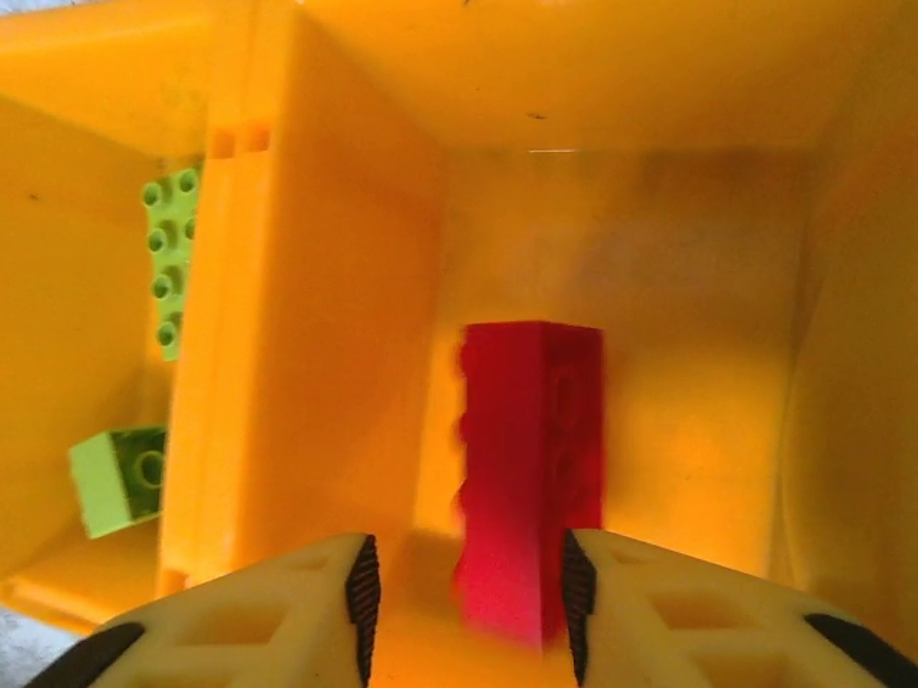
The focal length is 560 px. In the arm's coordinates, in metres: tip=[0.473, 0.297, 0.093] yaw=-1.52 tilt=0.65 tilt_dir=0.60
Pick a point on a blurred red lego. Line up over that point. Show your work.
Blurred red lego: pixel (528, 459)
Spot straight below the gripper: (506, 530)
Gap right in the picture ≈ 0.006 m
Gap up in the picture ≈ 0.015 m
Picture right, in the arm's axes = (cos(yaw), sin(yaw)) = (cos(-1.52), sin(-1.52)) = (0.051, -0.999)
Picture up, in the arm's axes = (-sin(yaw), cos(yaw)) = (0.999, 0.051)
Move = gap right × picture right + gap up × picture up = 0.006 × (0.051, -0.999) + 0.015 × (0.999, 0.051) = (0.015, -0.005) m
Goal = tip + move = (0.473, 0.297) + (0.015, -0.005) = (0.488, 0.292) m
Length of the move = √(0.015² + (-0.005)²) = 0.016 m
Already lined up (within 0.02 m)? 0.016 < 0.02, so yes
